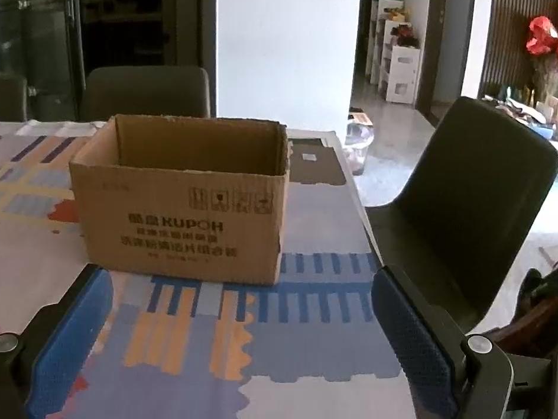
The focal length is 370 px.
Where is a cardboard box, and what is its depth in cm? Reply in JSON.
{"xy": [172, 195], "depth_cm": 35.5}
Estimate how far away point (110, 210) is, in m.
0.373
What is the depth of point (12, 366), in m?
0.062
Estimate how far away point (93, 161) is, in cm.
41.4
